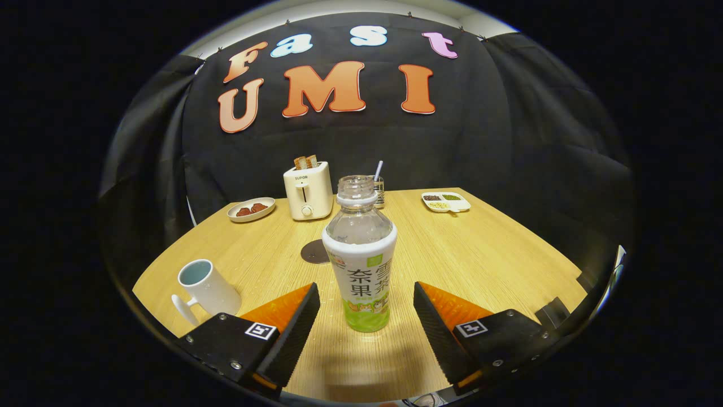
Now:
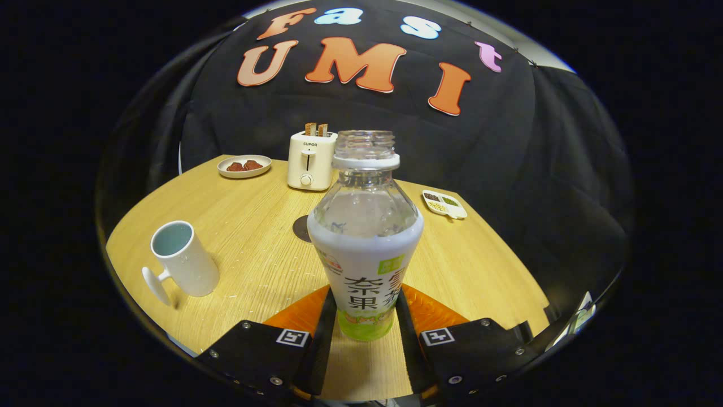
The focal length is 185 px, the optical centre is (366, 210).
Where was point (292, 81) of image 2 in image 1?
[272, 120]
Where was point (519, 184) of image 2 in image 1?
[518, 161]
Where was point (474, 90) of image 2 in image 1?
[440, 83]
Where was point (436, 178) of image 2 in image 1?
[435, 177]
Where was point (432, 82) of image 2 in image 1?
[399, 87]
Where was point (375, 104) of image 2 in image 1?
[354, 124]
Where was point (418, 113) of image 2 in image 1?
[397, 121]
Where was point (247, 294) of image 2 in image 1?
hidden
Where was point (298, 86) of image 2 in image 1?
[279, 123]
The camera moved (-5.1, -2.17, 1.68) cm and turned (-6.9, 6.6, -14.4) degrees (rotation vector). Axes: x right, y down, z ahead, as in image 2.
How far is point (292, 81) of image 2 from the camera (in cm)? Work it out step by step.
In image 1: (272, 120)
Lens distortion: too large to triangulate
Depth ~ 51.3 cm
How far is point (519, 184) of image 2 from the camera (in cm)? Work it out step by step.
In image 1: (518, 161)
Lens distortion: too large to triangulate
Depth ~ 66.6 cm
